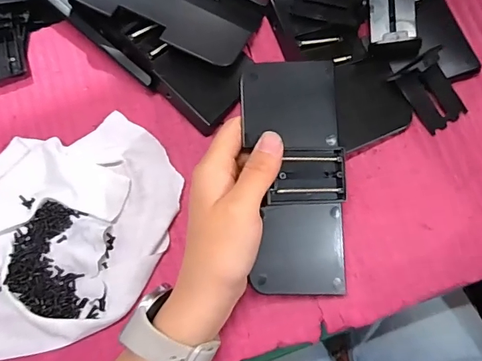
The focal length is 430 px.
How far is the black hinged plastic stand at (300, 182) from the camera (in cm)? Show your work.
Opposite edges: (288, 62), (302, 294)
Actual size ≈ 16.4 cm
Size in pixels = √((302 - 288)² + (294 - 62)²) = 232 px
Distance from the camera = focal length · actual size / size in pixels = 430 · 16.4 / 232 = 30.4 cm
